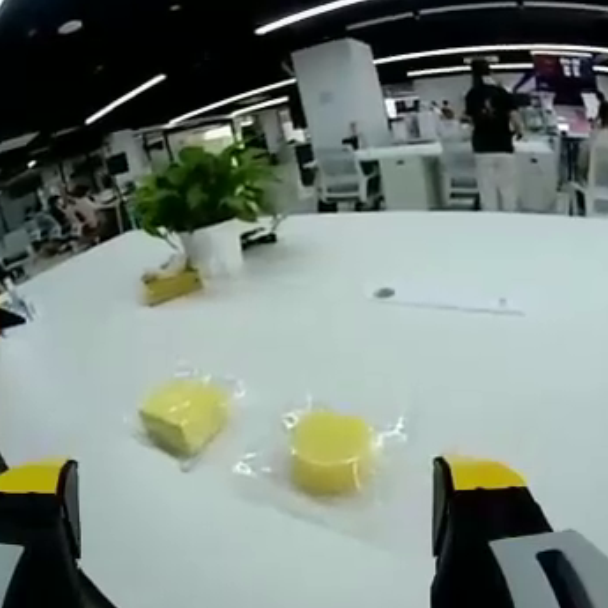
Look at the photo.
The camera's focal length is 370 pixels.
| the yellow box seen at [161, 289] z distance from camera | 832 millimetres |
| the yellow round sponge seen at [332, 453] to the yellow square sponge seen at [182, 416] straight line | 172 millimetres |
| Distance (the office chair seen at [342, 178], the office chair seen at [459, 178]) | 1154 millimetres |
